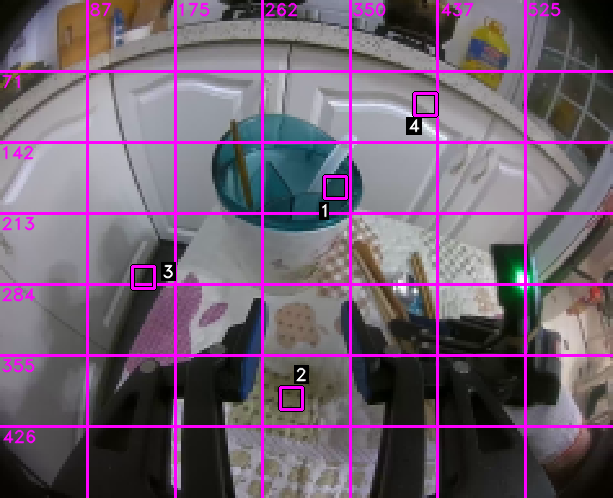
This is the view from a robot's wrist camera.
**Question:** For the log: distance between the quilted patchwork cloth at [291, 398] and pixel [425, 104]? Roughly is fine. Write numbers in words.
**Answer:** Five hundred fourteen millimetres

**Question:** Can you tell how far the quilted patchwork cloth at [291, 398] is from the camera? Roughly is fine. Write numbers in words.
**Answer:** One hundred seventy-seven millimetres

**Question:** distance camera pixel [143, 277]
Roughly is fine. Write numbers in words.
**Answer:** Seven hundred six millimetres

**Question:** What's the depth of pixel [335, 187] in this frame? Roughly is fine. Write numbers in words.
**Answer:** Two hundred two millimetres

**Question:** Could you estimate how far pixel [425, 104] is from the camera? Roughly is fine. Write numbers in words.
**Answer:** Three hundred fifty millimetres

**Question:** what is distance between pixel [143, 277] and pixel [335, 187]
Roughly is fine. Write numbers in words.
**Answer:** Eight hundred two millimetres

